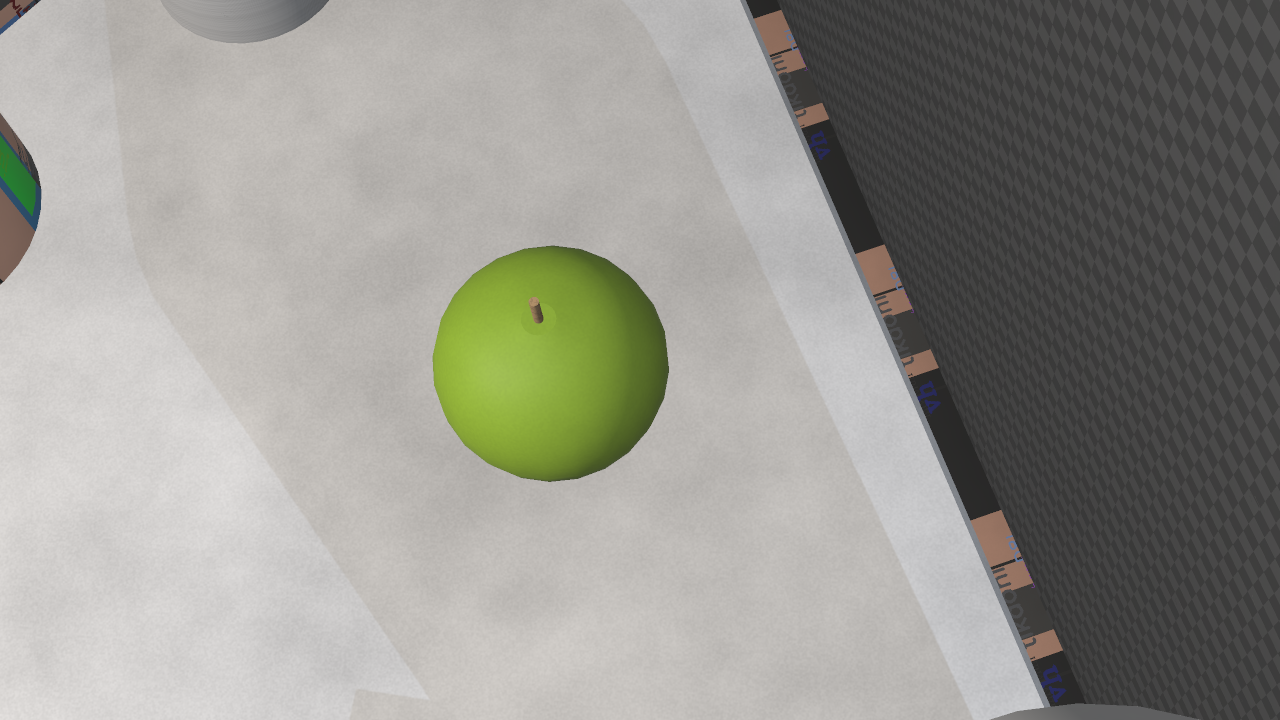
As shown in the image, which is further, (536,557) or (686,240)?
(686,240)

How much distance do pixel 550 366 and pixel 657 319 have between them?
3.7cm

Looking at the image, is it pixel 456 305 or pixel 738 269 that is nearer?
pixel 456 305

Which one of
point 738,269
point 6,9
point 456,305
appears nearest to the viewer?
point 456,305

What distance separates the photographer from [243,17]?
1.806 ft

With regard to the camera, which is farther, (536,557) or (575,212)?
(575,212)

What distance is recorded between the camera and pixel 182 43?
1.851 feet

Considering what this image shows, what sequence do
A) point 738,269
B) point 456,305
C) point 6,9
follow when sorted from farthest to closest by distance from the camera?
point 6,9
point 738,269
point 456,305

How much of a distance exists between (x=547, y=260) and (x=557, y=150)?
80mm

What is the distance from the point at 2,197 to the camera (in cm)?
51.3

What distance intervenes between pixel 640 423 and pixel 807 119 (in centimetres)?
96.3

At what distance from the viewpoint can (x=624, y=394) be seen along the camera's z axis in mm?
463

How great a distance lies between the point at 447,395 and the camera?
47.0cm

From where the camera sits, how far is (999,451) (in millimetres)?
1228

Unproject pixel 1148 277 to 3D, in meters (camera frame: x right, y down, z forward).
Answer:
(0.230, -0.037, 0.847)

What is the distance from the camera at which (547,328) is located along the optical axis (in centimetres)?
45.8

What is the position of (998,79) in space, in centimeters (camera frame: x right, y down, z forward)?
(18.5, -14.5, 96.8)

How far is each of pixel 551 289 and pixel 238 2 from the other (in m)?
0.151

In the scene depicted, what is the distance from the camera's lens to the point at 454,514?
50.0 centimetres

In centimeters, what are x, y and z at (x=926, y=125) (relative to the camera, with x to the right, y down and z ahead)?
(17.4, -14.2, 113.7)

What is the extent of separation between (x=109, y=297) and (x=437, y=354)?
0.116 metres

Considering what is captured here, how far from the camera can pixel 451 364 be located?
466mm

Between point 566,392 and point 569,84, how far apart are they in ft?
0.423
